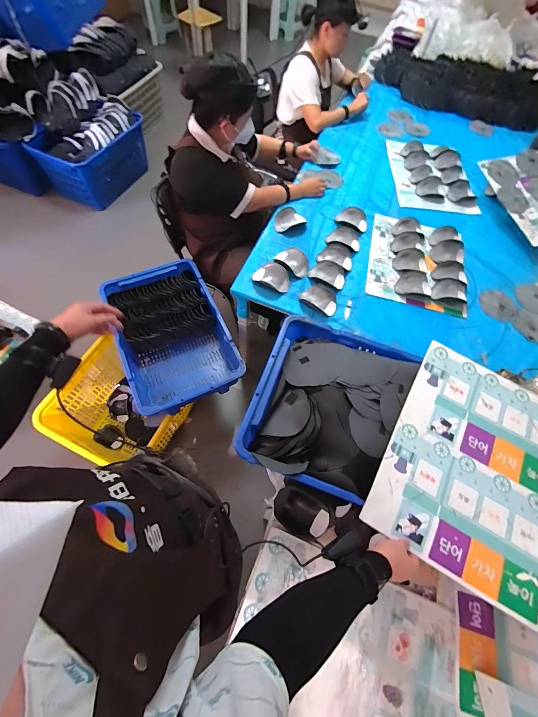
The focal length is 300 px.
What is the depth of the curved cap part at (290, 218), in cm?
129.1
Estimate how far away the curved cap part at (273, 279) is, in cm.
115.3
